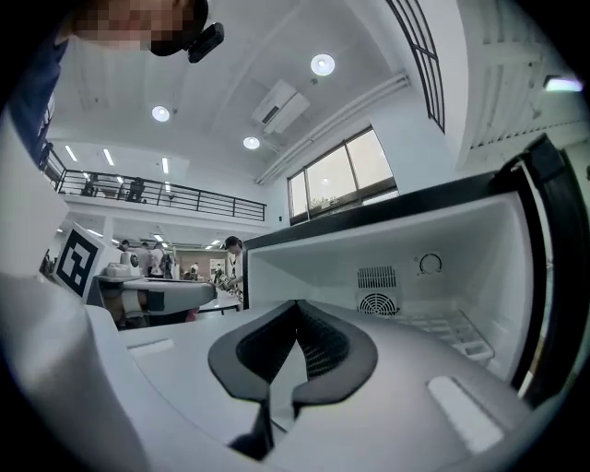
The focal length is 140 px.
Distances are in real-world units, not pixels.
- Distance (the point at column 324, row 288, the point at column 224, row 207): 4.93 m.
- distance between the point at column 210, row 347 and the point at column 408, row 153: 3.35 m.
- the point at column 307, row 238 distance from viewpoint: 0.17 m.
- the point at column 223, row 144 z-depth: 3.94 m.
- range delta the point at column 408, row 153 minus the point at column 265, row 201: -3.55 m.
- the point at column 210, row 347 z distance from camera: 0.04 m.
